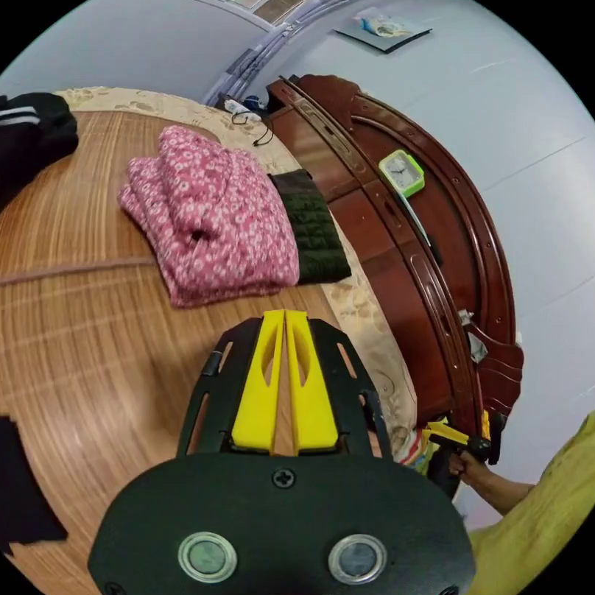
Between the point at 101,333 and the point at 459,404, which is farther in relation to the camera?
the point at 459,404

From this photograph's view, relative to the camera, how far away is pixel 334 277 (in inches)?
28.16

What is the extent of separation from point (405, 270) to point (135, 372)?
0.91m

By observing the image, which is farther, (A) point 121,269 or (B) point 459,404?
(B) point 459,404

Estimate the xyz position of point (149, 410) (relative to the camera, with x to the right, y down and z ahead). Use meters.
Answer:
(-0.223, 0.167, 0.232)

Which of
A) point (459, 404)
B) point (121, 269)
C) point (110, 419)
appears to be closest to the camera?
point (110, 419)

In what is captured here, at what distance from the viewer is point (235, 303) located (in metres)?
0.44

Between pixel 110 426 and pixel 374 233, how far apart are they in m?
0.98

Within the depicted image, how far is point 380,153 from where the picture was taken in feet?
2.95

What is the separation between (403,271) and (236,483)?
0.89 meters

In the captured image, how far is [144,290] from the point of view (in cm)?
30.2

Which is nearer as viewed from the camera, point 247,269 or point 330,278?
point 247,269

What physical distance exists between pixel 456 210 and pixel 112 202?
124.3 cm

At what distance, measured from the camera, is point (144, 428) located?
0.21 meters

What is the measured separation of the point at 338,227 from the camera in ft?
2.68

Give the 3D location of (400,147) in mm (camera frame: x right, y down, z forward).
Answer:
(546, -788, 855)

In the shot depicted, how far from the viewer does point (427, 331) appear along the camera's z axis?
754 millimetres

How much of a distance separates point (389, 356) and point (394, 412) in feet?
0.74

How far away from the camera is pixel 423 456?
58.9 cm

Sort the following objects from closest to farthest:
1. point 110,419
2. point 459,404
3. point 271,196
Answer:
point 110,419 < point 271,196 < point 459,404

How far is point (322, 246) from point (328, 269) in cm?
7.9

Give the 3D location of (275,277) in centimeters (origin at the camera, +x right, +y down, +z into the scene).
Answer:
(-4.0, -3.8, 38.2)

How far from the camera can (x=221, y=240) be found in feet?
0.84
